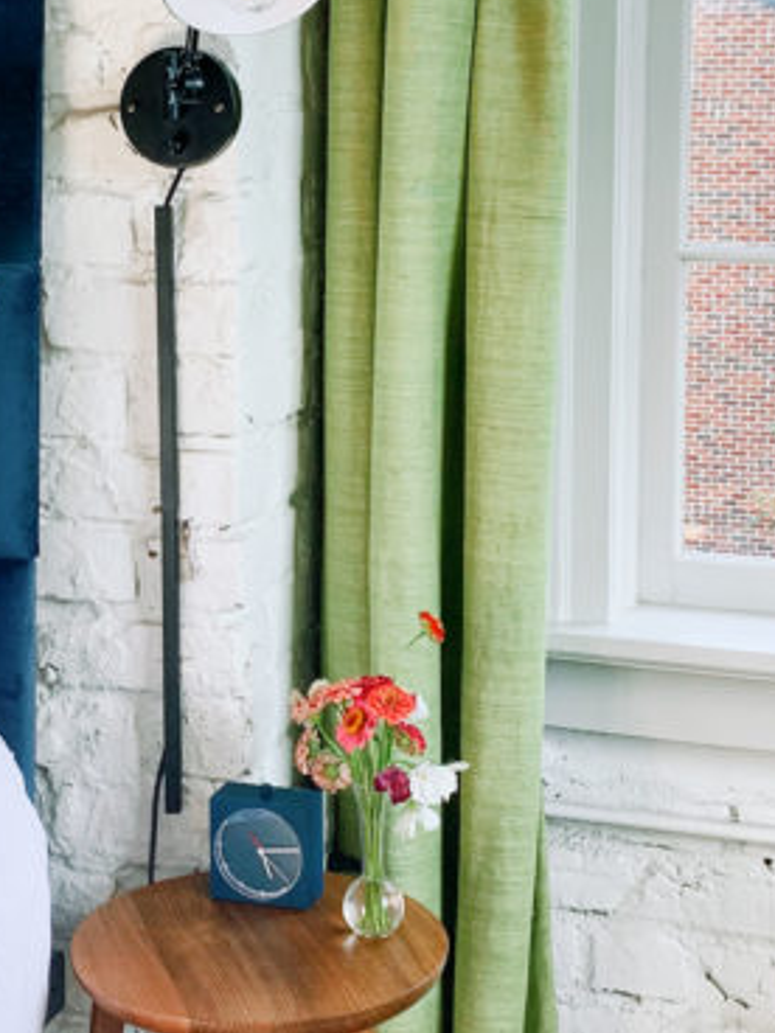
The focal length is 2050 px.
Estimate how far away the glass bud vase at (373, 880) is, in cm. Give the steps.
Edges: (372, 789), (372, 942)
Real span ≈ 15.3 cm
Span in the image = 942 - 789 = 153 px
Distance from the camera = focal length * real span / span in the image = 2050 * 15.3 / 153 = 205.0 cm
